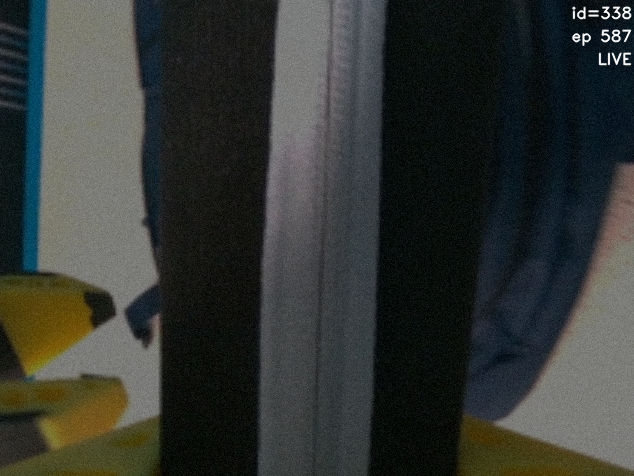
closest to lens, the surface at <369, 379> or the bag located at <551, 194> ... surface at <369, 379>
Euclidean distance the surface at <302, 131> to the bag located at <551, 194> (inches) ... 8.5
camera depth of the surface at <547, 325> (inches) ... 9.7
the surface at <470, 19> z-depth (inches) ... 2.5
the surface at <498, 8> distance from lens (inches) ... 2.5
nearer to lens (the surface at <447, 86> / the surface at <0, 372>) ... surface at <447, 86>
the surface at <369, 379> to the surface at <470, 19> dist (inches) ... 1.8
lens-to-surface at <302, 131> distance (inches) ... 2.4
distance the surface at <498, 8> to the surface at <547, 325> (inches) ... 8.5
